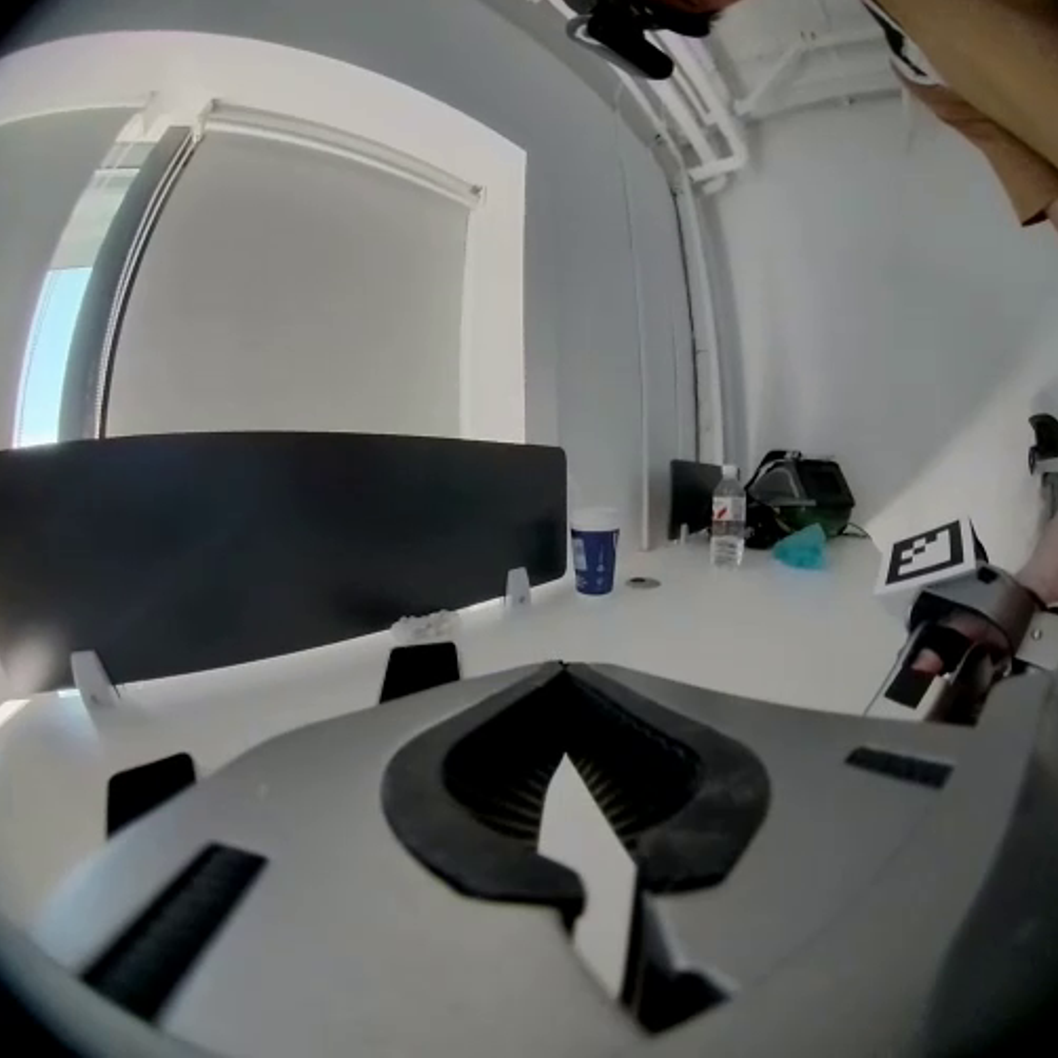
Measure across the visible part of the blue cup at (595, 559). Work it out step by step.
True span ≈ 13.8 cm
Edge pixels: (595, 508), (595, 595)
Apparent span = 595 − 508 = 87 px
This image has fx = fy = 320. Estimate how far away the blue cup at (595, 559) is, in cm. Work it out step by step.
Distance = focal length × true span ÷ apparent span = 320 × 13.8 ÷ 87 = 50.8 cm
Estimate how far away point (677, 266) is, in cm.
124.5
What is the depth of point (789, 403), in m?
1.466
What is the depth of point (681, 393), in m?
1.231
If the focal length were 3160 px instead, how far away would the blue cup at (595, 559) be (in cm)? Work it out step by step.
Distance = focal length × true span ÷ apparent span = 3160 × 13.8 ÷ 87 = 501.2 cm
